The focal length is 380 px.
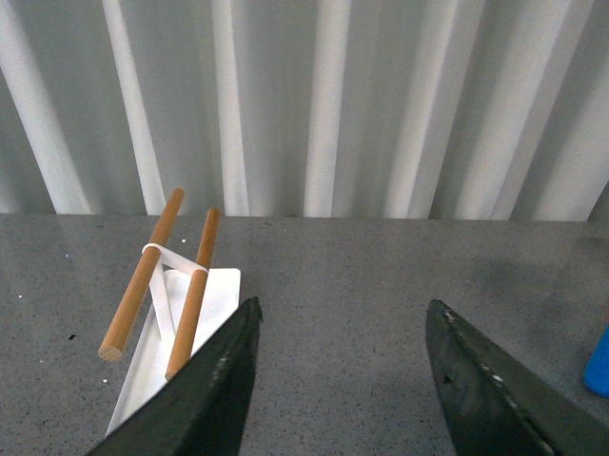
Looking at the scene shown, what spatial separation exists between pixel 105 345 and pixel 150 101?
1.404 ft

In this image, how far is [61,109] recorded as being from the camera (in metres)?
0.583

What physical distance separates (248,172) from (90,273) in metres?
0.281

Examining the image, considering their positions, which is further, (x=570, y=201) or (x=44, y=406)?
(x=570, y=201)

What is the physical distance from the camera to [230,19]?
1.647 feet

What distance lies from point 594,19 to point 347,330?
59.2 cm

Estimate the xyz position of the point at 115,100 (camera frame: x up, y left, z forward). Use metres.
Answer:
(0.211, 0.297, 0.595)

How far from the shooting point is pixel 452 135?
0.655m

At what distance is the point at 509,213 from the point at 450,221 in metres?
0.125

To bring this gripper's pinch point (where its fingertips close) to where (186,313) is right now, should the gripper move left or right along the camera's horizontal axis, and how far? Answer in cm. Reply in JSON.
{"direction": "left", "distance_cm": 10.9}

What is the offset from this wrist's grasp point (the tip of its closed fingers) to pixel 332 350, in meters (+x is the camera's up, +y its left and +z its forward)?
(-0.111, -0.024, 0.329)

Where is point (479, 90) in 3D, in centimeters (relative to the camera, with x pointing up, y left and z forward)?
(23.3, -28.5, 61.5)

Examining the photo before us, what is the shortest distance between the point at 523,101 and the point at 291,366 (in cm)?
53.1

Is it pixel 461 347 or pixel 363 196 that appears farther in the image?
pixel 363 196

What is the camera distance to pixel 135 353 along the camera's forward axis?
40.7 centimetres

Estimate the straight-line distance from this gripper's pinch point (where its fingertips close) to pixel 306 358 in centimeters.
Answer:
33.9

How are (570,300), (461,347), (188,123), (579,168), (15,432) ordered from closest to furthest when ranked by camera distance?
(461,347) < (15,432) < (570,300) < (188,123) < (579,168)

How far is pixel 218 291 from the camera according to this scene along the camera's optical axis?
0.507 metres

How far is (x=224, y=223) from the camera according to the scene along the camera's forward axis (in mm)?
665

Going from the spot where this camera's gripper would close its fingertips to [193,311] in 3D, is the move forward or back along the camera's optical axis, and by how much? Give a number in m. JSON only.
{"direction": "forward", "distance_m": 0.223}

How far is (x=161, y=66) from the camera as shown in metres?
0.555

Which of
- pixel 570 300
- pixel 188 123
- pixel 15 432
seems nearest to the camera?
pixel 15 432

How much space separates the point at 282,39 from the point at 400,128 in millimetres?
236

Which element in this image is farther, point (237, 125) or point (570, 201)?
point (570, 201)

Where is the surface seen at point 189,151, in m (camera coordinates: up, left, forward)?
(0.139, 0.193, 0.642)

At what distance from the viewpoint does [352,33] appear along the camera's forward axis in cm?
52.8

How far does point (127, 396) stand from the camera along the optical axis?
0.372 metres
